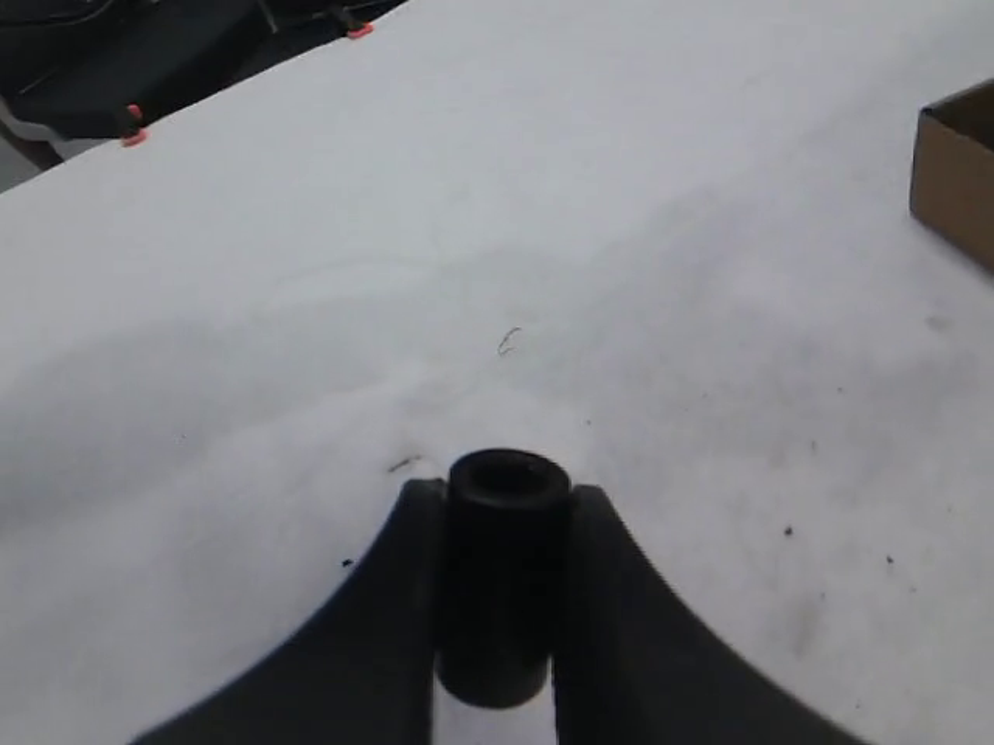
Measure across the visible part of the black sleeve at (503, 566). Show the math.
Actual span ~ 3.8 cm
Endpoints: (490, 708), (514, 448)
Apparent span = sqrt((514 - 490)**2 + (708 - 448)**2) = 261 px
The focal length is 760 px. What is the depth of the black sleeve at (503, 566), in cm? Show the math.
Distance from the camera = focal length * actual span / apparent span = 760 * 3.8 / 261 = 11.1 cm
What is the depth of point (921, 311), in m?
0.288
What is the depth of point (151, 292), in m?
0.433
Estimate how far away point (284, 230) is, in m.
0.447
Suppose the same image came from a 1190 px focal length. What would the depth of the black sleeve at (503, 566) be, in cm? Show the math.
Distance from the camera = focal length * actual span / apparent span = 1190 * 3.8 / 261 = 17.3 cm
